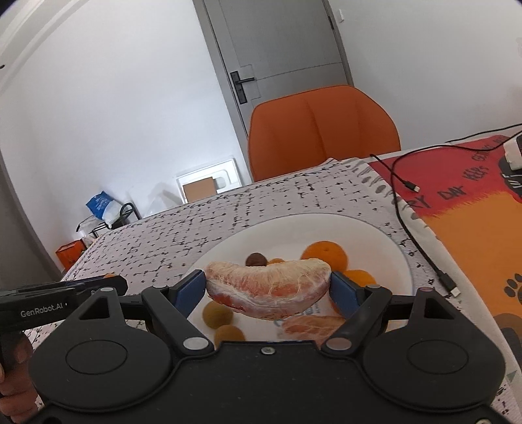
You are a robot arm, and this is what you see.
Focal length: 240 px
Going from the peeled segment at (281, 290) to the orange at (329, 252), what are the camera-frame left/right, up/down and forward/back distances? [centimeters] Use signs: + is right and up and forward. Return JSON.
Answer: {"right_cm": 4.5, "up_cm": 0.4, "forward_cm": 8.8}
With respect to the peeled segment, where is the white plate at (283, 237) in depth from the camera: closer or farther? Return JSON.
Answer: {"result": "farther"}
